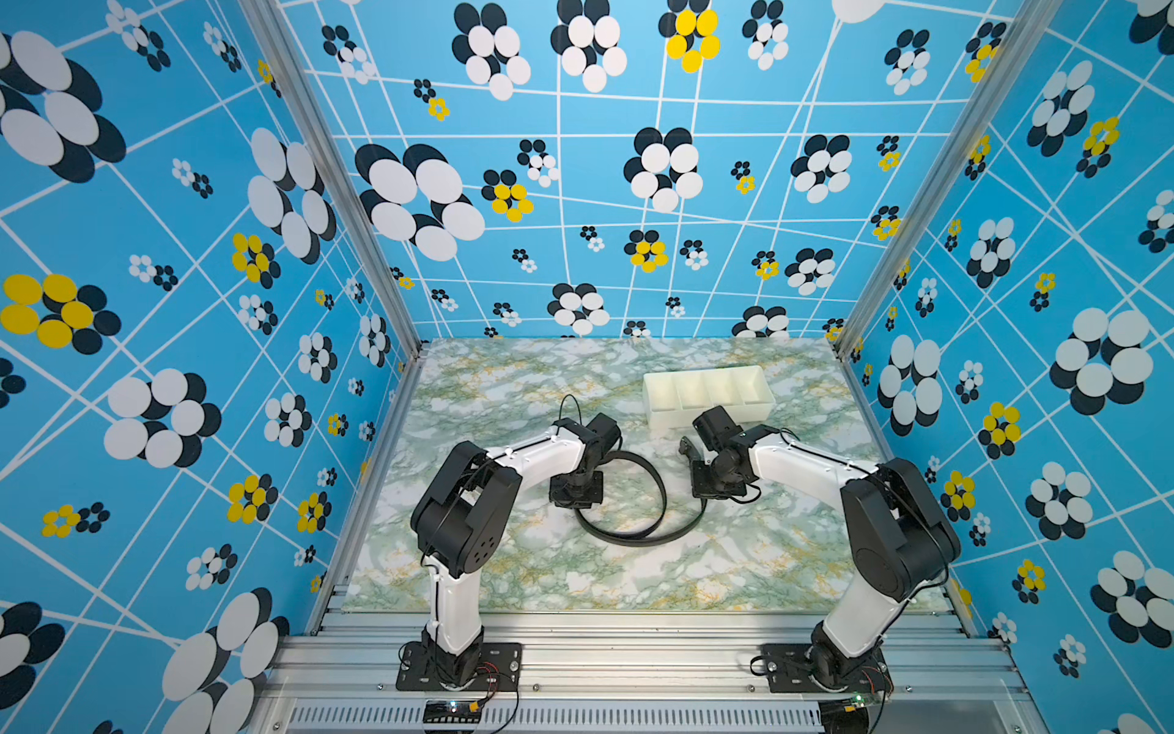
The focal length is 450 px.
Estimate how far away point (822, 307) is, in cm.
117.4
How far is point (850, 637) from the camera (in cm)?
61.6
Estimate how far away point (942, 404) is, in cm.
92.1
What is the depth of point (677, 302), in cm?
117.2
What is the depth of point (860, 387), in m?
1.196
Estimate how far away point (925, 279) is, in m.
0.963
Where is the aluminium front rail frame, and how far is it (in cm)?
(629, 654), 79.6 cm
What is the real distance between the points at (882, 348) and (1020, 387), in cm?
35.9
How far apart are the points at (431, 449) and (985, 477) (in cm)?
110.5
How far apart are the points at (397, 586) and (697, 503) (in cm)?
60.4
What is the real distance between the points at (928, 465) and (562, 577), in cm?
79.8
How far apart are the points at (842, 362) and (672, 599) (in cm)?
83.1
